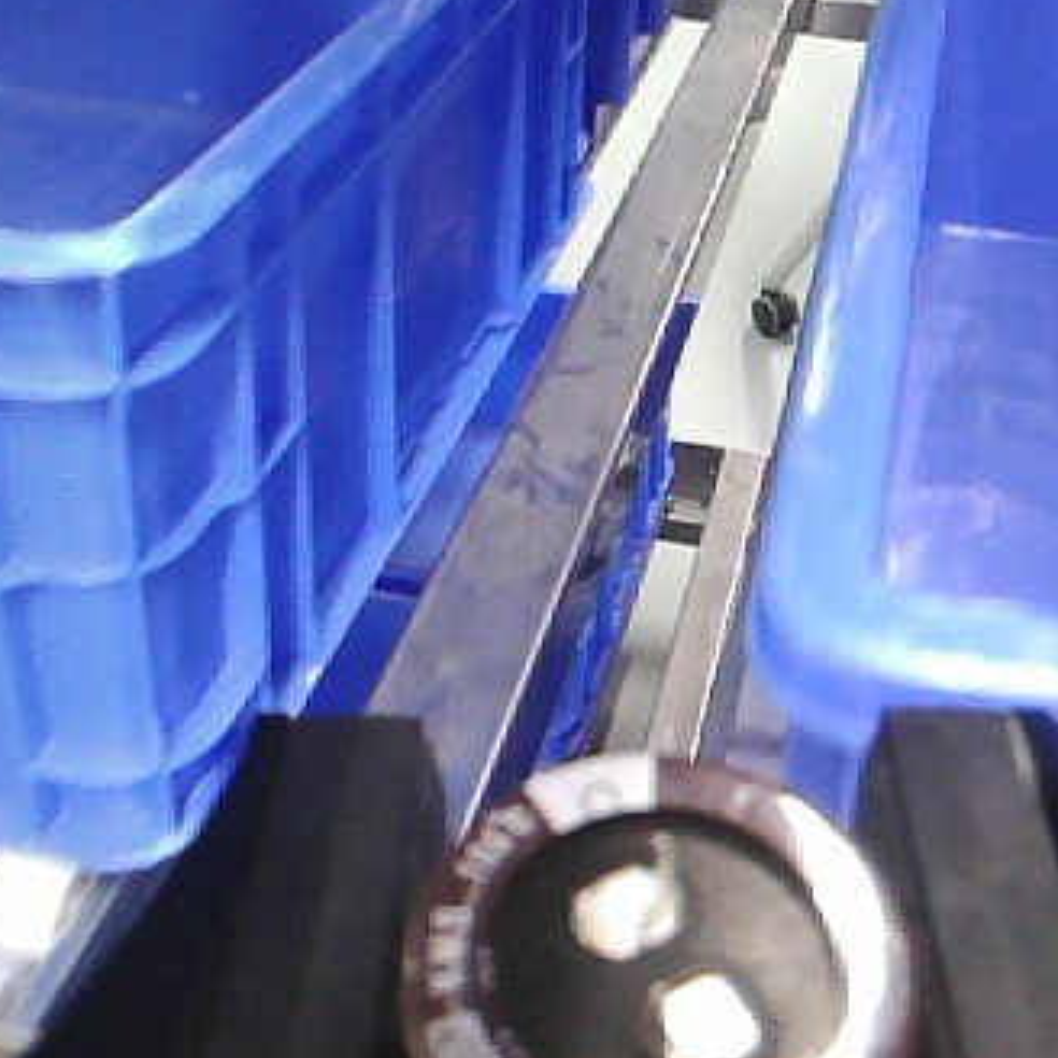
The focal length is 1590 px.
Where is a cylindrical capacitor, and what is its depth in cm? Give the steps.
Location: (659, 972)
Opposite edges: (404, 988), (911, 988)
Apparent size = 911 − 404 = 507 px
True size ≈ 2.7 cm
Depth = focal length × true size ÷ apparent size = 1590 × 2.7 ÷ 507 = 8.5 cm
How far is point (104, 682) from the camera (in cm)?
35.7
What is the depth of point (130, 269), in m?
0.296
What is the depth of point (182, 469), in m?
0.342
